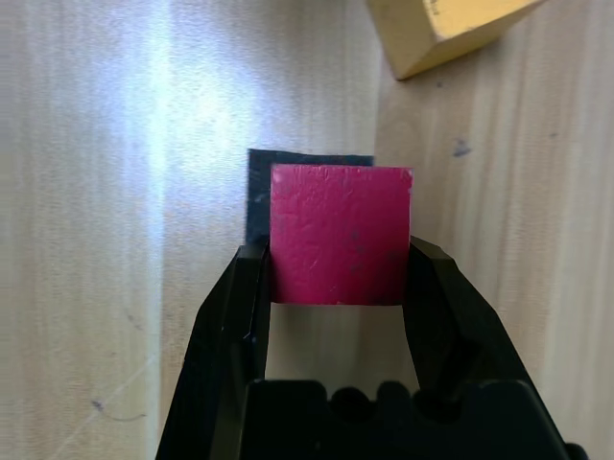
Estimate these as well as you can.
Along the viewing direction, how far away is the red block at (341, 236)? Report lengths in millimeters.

111 millimeters

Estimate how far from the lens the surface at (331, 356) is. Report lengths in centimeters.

15.1 centimeters

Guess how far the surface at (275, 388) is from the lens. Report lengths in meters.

0.061 meters

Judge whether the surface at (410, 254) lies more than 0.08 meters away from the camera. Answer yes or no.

Yes

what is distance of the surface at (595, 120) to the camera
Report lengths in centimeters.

14.4 centimeters

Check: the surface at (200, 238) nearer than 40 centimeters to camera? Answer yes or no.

Yes

